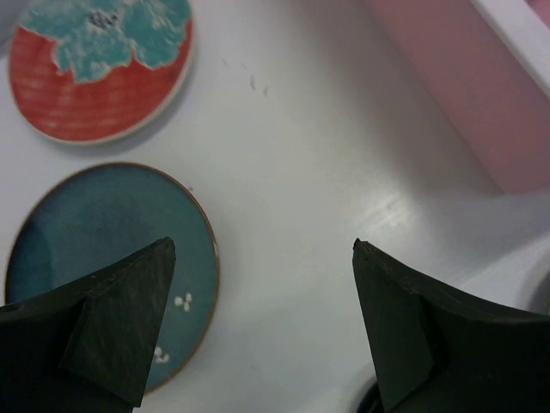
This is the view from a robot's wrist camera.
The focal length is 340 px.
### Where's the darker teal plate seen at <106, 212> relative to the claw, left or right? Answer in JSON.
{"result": "left"}

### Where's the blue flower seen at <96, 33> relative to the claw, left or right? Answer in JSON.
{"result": "left"}

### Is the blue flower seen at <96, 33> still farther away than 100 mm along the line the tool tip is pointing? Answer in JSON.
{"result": true}

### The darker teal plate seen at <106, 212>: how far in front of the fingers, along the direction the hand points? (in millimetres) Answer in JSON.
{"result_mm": 128}

